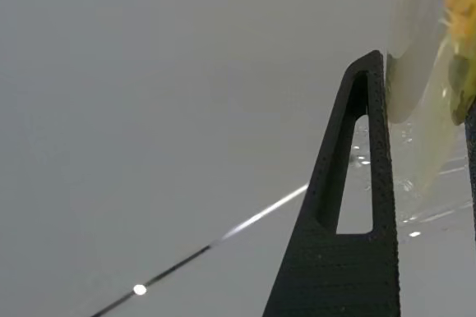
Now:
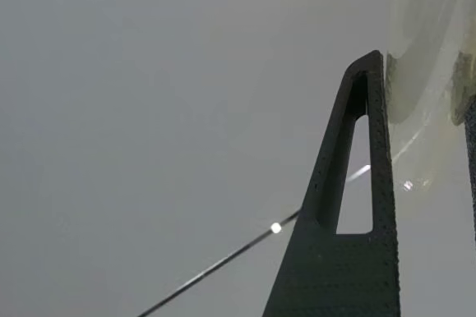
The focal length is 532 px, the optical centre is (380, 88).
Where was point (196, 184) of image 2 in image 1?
[37, 248]
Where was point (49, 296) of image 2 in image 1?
out of view
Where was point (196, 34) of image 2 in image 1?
[54, 84]
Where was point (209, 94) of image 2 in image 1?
[62, 149]
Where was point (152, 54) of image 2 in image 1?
out of view
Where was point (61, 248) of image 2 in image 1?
out of view
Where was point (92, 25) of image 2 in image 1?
out of view
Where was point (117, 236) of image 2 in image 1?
out of view
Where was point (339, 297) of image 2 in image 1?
on the gripper
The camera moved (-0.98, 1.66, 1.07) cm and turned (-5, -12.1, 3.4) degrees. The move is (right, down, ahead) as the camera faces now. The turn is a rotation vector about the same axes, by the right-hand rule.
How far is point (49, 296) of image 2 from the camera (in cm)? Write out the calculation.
Match in image 1: out of view, so can't triangulate
Depth by eye ≈ 46.1 cm
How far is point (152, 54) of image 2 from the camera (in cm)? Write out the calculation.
Match in image 1: out of view, so can't triangulate
Depth by eye ≈ 45.0 cm
